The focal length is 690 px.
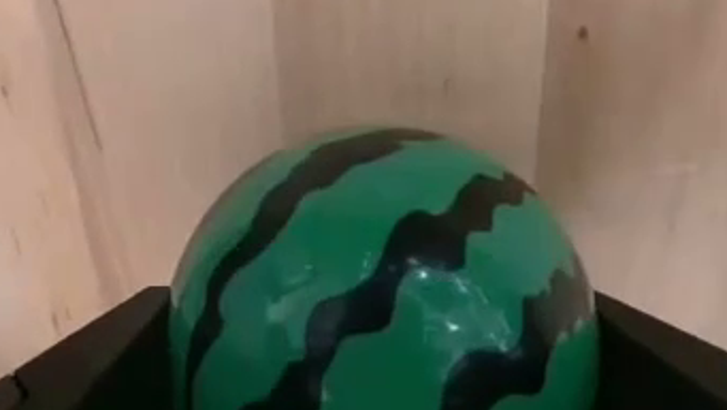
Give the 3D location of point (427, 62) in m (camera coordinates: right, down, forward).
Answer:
(0.010, -0.023, 0.114)

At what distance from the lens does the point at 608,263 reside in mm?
127

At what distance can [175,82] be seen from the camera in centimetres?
12.1

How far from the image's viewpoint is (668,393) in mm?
82

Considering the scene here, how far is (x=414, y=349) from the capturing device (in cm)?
7.8

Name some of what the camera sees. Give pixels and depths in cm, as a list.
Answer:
- dark-green striped ball (380, 344): 7.8 cm

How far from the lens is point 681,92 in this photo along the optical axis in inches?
4.36

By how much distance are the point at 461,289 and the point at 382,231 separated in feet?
0.036

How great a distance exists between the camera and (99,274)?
14.4cm

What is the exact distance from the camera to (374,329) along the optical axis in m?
0.078

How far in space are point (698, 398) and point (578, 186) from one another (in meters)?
0.050

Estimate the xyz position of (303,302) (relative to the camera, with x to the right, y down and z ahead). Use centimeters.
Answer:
(-0.7, 1.1, 7.9)

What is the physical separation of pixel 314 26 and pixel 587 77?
0.146ft

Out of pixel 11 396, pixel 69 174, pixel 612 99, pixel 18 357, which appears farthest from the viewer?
pixel 18 357

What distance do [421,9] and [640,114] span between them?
0.128 ft

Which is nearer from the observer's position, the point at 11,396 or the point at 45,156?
the point at 11,396

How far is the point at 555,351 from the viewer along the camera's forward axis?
0.083 meters

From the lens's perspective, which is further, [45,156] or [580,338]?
[45,156]
